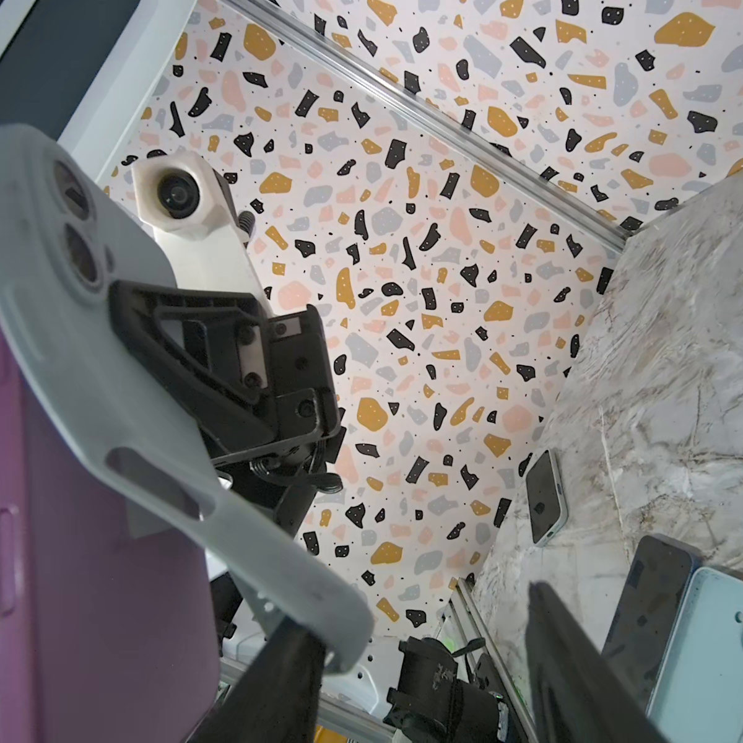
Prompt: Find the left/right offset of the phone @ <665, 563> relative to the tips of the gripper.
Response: Approximately 224 millimetres to the right.

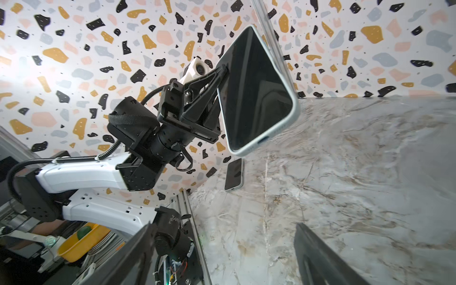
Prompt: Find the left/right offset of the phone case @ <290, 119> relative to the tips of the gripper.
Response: Approximately 51 millimetres to the right.

